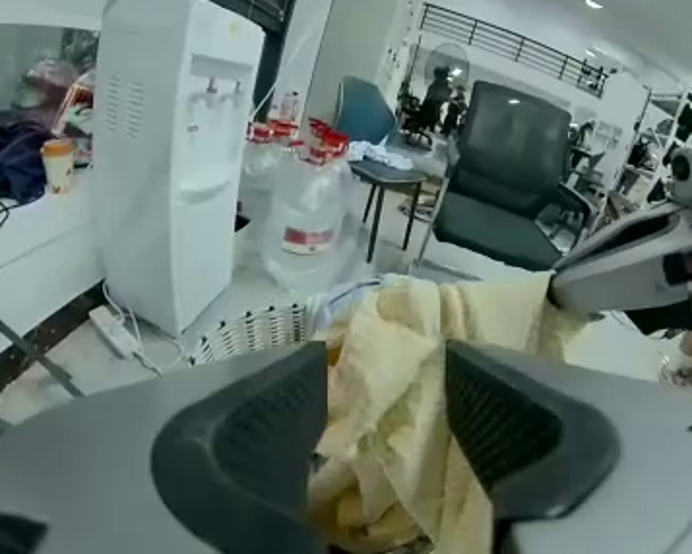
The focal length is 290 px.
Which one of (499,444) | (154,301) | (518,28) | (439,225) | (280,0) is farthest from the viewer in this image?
(518,28)

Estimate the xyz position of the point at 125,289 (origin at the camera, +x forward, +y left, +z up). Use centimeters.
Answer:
(76.4, 62.1, -6.5)

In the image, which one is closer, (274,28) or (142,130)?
(142,130)

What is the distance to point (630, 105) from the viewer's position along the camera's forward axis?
3.759 m

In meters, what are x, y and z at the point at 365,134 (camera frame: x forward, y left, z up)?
(1.386, -0.090, 0.729)

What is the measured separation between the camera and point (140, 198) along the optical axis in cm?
58.3

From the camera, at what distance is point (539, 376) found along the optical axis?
76 mm

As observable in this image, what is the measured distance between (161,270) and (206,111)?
39.0 centimetres

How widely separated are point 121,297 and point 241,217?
19.64 inches

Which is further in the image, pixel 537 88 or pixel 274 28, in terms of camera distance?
pixel 537 88

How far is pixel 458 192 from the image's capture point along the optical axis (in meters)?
1.183

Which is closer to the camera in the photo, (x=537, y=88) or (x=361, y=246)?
(x=361, y=246)

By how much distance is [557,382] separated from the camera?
0.071 meters

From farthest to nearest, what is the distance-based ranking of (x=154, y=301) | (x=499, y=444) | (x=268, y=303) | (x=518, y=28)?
1. (x=518, y=28)
2. (x=268, y=303)
3. (x=154, y=301)
4. (x=499, y=444)

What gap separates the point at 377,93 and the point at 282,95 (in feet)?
1.901

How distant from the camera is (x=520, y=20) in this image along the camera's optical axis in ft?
13.271

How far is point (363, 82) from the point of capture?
1.301m

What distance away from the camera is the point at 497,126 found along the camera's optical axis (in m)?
1.006

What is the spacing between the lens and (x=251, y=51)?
56.4 centimetres

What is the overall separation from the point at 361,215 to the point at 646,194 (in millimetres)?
3011

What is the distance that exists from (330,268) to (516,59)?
22.374ft

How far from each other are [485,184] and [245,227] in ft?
3.226

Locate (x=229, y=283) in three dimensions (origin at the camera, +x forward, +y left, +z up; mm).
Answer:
(1029, 405, -34)
